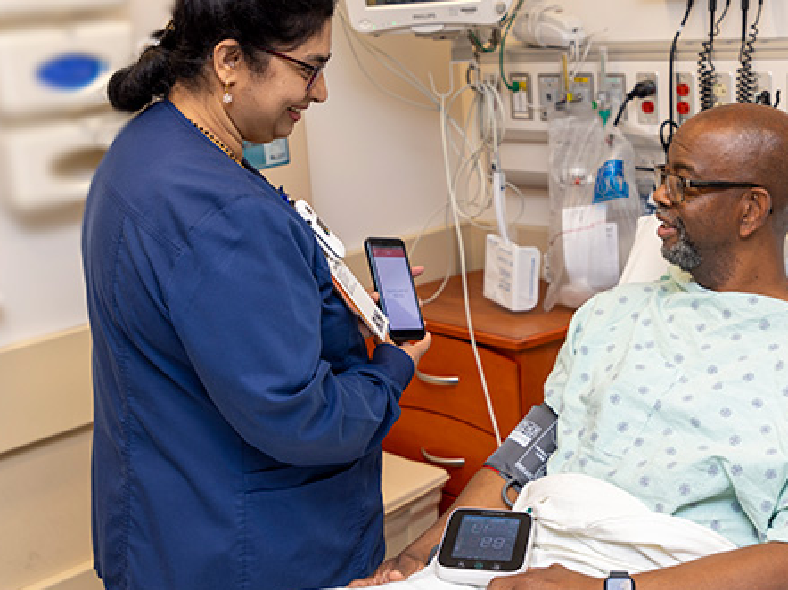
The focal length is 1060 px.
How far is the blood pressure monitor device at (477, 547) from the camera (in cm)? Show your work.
Opposite edges: (437, 547), (531, 547)
Real size ~ 14.3 cm
Size in pixels = 531 - 437 = 94 px
Depth = focal length * real size / size in pixels = 1060 * 14.3 / 94 = 161.3 cm
